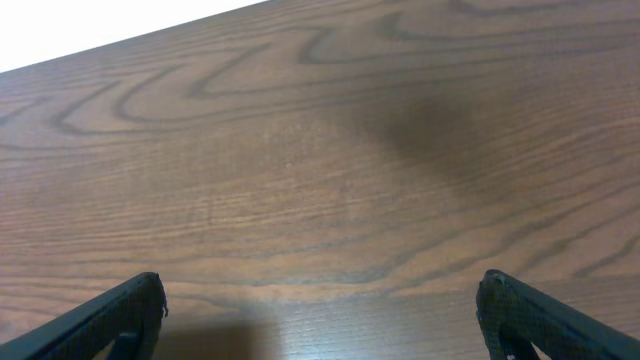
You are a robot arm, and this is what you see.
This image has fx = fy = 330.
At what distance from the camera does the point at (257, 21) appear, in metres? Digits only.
0.390
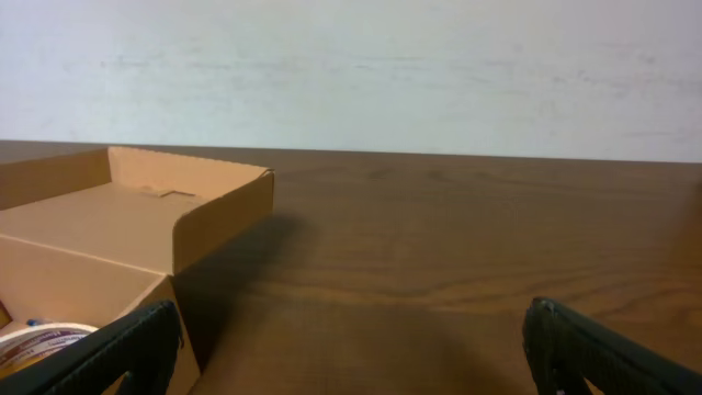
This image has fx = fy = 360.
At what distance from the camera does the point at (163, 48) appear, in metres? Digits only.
0.565
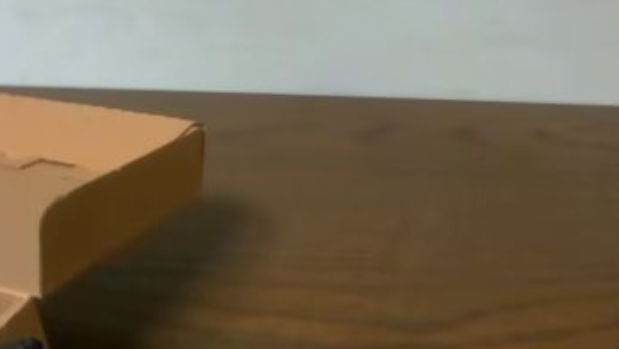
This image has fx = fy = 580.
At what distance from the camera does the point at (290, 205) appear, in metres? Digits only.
0.440
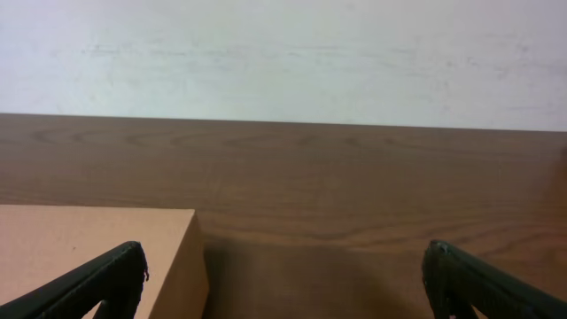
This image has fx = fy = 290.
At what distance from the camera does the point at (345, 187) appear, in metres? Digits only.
0.417
